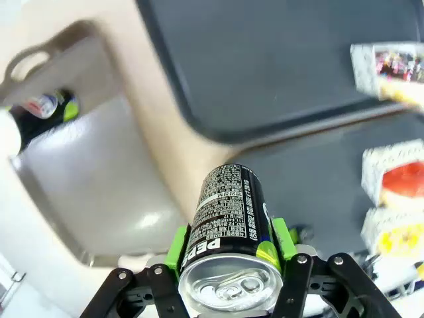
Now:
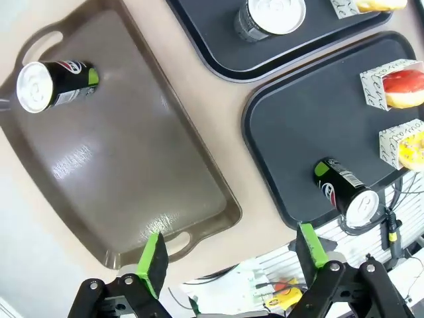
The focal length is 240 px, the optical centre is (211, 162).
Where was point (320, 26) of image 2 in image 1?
[332, 92]
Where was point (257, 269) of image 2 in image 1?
hidden
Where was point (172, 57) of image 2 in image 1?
[154, 100]
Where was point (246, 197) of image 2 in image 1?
hidden
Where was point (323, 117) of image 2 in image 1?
[308, 189]
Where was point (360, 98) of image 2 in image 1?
[356, 176]
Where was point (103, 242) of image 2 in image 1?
[79, 244]
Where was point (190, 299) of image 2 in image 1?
hidden
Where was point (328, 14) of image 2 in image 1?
[346, 77]
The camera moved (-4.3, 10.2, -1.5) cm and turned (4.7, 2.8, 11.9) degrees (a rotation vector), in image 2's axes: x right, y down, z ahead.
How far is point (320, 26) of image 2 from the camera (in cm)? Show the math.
Same point in image 1: (332, 92)
Lens distortion: too large to triangulate
Depth ≈ 27.3 cm
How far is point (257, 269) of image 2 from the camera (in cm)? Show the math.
Same point in image 1: hidden, so can't triangulate
Depth ≈ 62.9 cm
